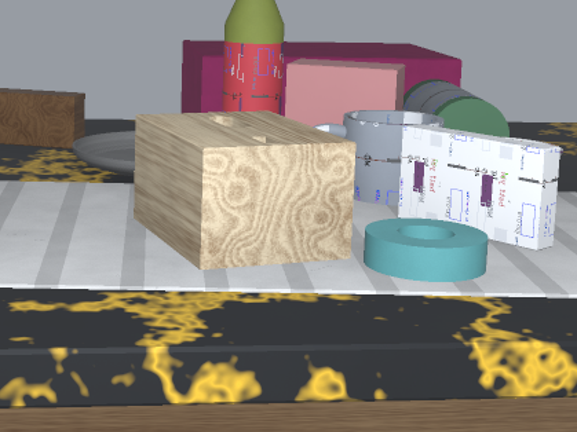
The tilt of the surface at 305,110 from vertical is 0 degrees.
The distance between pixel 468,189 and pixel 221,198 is 7.2 in.
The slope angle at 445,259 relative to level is 90 degrees.
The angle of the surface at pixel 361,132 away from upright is 1 degree.
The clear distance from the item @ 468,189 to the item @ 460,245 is 1.8 in.
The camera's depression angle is 13 degrees.
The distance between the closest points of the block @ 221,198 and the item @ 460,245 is 0.3 in.
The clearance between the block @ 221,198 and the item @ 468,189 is 3.1 in.
